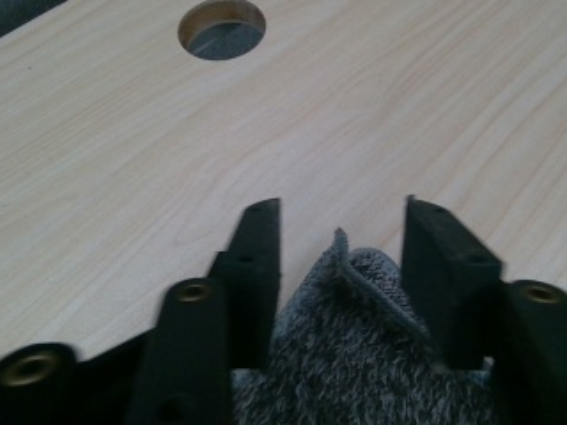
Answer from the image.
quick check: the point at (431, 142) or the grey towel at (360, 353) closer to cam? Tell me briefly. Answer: The grey towel at (360, 353).
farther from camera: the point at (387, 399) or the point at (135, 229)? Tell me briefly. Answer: Probably the point at (135, 229).
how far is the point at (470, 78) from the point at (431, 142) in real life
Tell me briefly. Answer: Approximately 4.7 centimetres.
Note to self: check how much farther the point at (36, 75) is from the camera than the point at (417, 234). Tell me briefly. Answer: By about 12.3 centimetres.
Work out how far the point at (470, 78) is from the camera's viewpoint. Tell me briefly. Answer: About 19.4 centimetres.
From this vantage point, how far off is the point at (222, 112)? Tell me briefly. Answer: 19.6 centimetres.
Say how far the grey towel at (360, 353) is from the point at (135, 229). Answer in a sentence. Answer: It comes to 10.9 centimetres.
